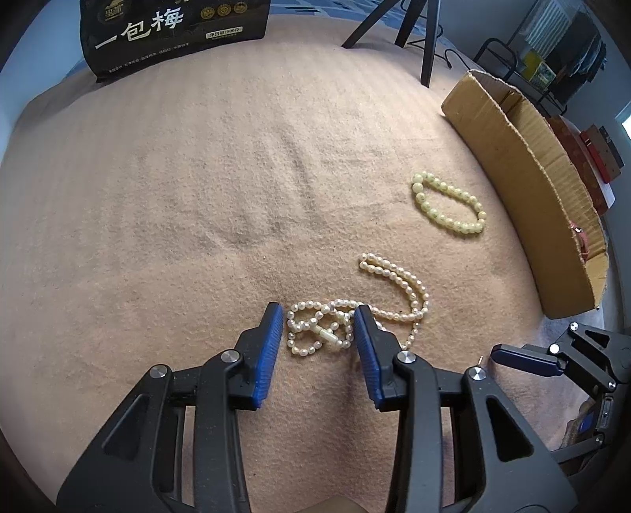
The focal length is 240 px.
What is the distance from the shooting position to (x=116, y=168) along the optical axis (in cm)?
12.9

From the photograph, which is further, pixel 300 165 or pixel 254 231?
pixel 300 165

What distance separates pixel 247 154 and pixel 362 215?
0.281 feet

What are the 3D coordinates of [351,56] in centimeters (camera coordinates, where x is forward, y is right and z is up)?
(23.0, 4.4, 23.9)

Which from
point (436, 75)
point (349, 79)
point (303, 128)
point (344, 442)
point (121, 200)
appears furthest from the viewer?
point (436, 75)

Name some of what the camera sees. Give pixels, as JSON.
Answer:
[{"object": "pearl necklace", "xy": [390, 315]}]

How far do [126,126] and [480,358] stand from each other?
336mm

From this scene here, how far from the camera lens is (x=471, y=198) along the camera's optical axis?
16.8cm

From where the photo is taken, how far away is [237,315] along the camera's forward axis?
0.116m

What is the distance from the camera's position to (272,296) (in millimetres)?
122

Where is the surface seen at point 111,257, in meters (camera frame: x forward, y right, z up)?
(0.110, -0.127, -0.005)

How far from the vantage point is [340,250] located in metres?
0.137

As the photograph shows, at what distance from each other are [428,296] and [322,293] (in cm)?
6.7

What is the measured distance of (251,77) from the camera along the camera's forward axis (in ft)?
0.599

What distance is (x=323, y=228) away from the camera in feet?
0.459

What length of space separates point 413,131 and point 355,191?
9.9cm

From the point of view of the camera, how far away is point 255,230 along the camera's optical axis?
0.133m
